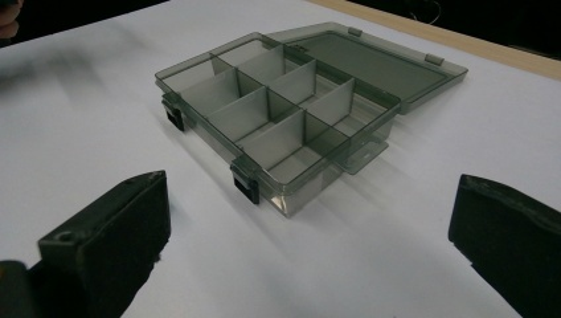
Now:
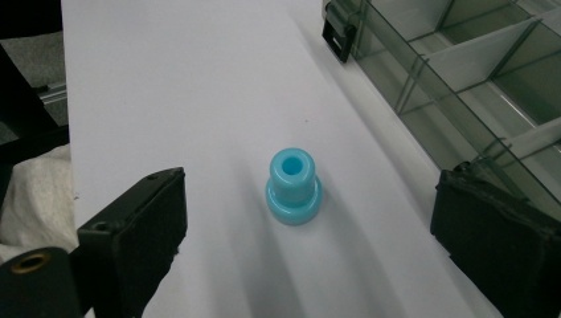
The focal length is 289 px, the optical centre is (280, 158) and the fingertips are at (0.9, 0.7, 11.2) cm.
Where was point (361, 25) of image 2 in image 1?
[181, 108]
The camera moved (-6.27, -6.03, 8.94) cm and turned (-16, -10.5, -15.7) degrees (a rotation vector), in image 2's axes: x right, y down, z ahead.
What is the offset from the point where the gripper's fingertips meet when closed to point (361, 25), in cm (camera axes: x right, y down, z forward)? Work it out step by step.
Match in image 1: (181, 108)
Lens distortion: small
Corrected for the turn = (181, 108) rotated by (16, 10.5, 15.7) degrees = (259, 3)
Parallax in x = 259 - 361 = -102 px
Pixels from centre = 259 - 280 = -21 px
Depth = (focal length * move right - pixels from centre * move ahead) / parallax = (289 * (-6.27) - (-21) * 8.94) / (-102) = (-1812.03 - (-187.74)) / (-102) = -1624.29 / (-102) = 15.9 cm
Right of the camera = (x - centre x) * depth / focal length = (361 - 280) * 15.9 / 289 = 4.5 cm
Down from the camera = (y - centre y) * depth / focal length = (25 - 158) * 15.9 / 289 = -7.3 cm
From the fingertips = (right, down, depth) - fingertips = (4.5, -7.3, 15.9) - (0.9, 0.7, 11.2) = (3.6, -8.0, 4.7) cm
If I closed now, would that point be between the fingertips? no
